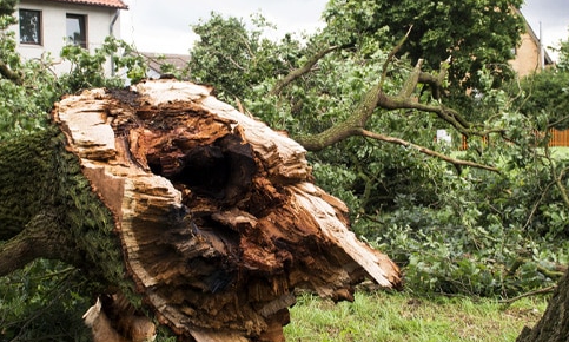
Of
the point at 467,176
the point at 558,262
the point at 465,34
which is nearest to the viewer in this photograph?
the point at 558,262

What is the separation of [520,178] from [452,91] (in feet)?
66.2

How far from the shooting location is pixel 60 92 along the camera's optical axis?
6.13 meters

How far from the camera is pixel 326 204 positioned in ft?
9.58

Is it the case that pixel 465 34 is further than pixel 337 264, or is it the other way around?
pixel 465 34

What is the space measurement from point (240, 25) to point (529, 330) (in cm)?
736

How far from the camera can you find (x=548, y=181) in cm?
629

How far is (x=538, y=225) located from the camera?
20.8 ft

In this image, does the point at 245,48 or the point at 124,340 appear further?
the point at 245,48

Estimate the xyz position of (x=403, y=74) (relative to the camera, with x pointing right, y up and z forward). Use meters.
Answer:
(1.42, 1.15, 8.37)

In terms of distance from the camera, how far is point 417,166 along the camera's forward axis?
271 inches

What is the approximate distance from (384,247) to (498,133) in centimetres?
174

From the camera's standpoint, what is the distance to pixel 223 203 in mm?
2777

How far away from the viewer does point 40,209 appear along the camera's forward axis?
3014mm

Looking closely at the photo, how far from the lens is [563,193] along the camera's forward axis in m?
5.73

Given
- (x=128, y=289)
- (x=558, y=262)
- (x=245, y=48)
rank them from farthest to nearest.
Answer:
1. (x=245, y=48)
2. (x=558, y=262)
3. (x=128, y=289)

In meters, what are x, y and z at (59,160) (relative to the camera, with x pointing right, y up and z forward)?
(-0.91, 0.04, 2.78)

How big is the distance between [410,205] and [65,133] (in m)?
4.95

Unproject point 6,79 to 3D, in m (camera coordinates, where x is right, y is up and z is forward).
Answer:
(-2.76, 0.90, 6.81)

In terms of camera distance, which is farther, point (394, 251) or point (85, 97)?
point (394, 251)

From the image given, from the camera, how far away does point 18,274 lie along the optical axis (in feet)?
12.7

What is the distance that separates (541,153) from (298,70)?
103 inches

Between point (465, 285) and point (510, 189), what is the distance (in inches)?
59.5
